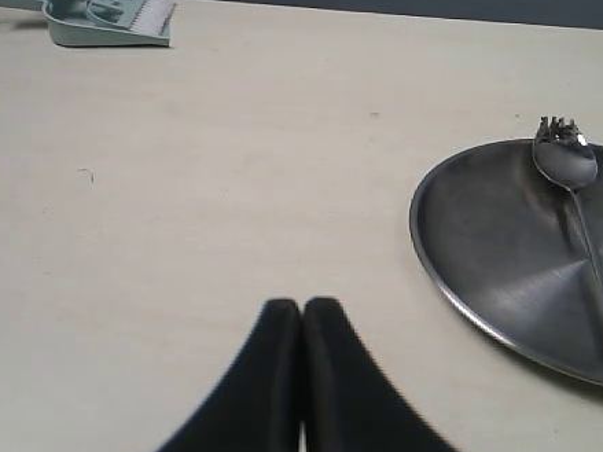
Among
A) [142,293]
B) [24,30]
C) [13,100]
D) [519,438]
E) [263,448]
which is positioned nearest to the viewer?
[263,448]

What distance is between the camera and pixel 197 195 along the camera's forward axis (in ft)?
1.407

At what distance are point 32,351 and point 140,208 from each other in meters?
0.115

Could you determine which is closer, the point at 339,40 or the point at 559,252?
the point at 559,252

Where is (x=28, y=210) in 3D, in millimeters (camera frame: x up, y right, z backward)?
(9, -166, -412)

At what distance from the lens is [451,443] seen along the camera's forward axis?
0.995ft

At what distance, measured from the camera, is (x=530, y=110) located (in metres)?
0.519

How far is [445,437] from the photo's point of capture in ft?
1.001

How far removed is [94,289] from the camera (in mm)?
365

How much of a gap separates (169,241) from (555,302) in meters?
0.215

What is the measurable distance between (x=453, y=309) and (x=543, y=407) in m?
0.064

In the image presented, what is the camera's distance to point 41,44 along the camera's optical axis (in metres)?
0.588

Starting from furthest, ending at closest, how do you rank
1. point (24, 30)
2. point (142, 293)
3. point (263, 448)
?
point (24, 30), point (142, 293), point (263, 448)

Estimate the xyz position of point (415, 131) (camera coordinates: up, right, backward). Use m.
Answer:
(0.070, 0.084, -0.493)

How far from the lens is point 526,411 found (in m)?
0.317

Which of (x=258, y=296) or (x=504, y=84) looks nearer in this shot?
(x=258, y=296)

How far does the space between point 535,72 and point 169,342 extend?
1.301 feet

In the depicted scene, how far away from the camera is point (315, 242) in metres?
0.398

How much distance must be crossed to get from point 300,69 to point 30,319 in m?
0.312

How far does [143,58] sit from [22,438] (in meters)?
0.363

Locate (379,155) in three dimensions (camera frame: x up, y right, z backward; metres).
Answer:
(0.049, 0.055, -0.469)

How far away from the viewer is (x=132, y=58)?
574mm

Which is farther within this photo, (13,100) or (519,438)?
(13,100)
